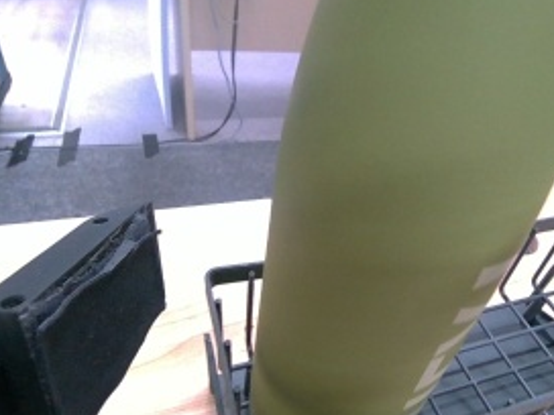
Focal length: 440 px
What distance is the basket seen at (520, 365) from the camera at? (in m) 0.233 meters
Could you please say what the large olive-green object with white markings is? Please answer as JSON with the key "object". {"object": "bottle"}
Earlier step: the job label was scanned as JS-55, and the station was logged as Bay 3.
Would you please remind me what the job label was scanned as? JS-55
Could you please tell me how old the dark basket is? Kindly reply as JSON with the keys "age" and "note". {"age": null, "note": "The basket's age can't be told from the photo."}
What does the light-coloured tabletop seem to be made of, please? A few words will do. Wood, or a wood-look surface
